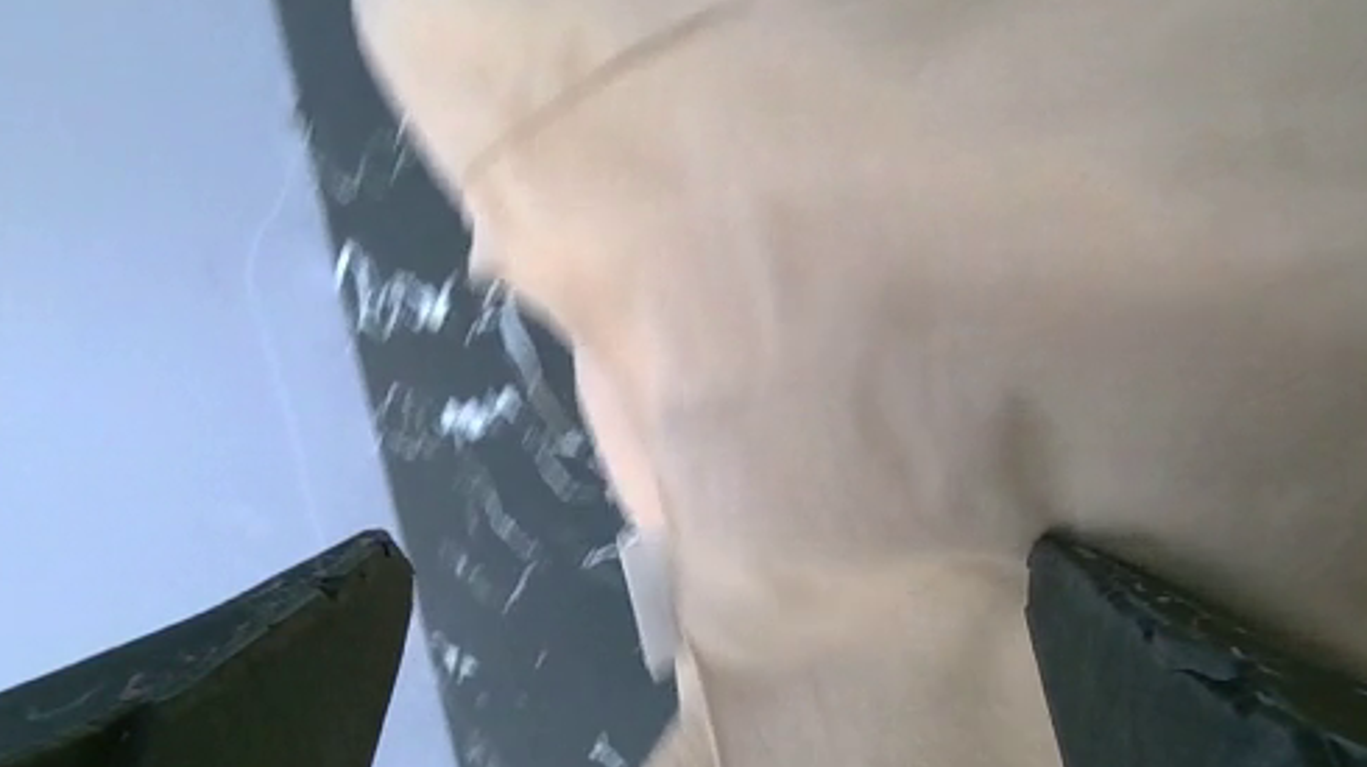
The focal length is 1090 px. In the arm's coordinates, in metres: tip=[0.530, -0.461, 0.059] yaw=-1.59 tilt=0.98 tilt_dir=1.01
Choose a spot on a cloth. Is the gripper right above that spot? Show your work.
Cloth: at (991, 146)
Spot straight below the gripper: (823, 522)
Error right in the image ~ 0.019 m
Error up in the image ~ 0.056 m
Image right, in the arm's axes = (cos(yaw), sin(yaw)) = (cos(-1.59), sin(-1.59)) = (-0.019, -1.000)
Image up, in the arm's axes = (-sin(yaw), cos(yaw)) = (1.000, -0.019)
Move = error right * image right + error up * image up = 0.019 * (-0.019, -1.000) + 0.056 * (1.000, -0.019) = (0.056, -0.020) m
New position = tip + move = (0.530, -0.461) + (0.056, -0.020) = (0.586, -0.481) m
Length of the move = sqrt(0.056**2 + (-0.020)**2) = 0.059 m
Lined up (within 0.02 m)? 0.059 >= 0.02, so no
